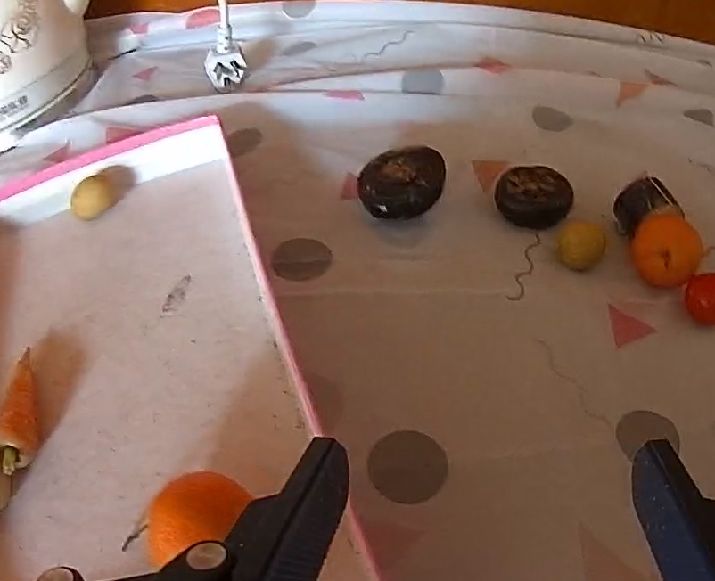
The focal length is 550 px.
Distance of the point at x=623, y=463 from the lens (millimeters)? Around 196 millimeters.
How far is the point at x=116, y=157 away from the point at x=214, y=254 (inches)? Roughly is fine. Around 4 inches.
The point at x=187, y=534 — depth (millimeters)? Around 148 millimeters.
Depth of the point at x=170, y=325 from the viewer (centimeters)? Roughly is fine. Around 25 centimeters.
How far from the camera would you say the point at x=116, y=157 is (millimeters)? Around 310 millimeters.
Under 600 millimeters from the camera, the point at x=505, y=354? Yes.
